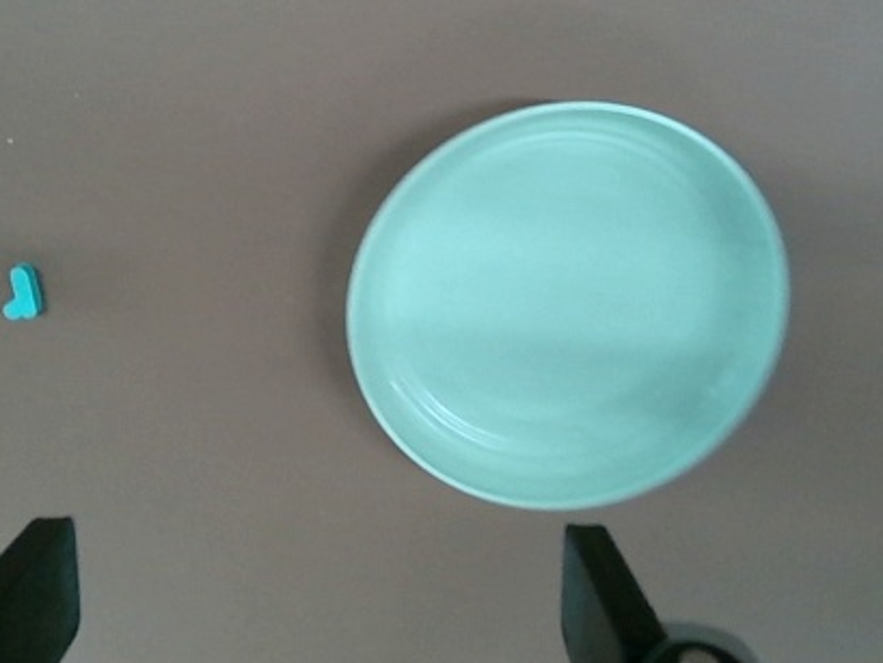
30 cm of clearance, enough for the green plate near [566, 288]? Yes
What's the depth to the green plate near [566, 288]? 39.7 cm
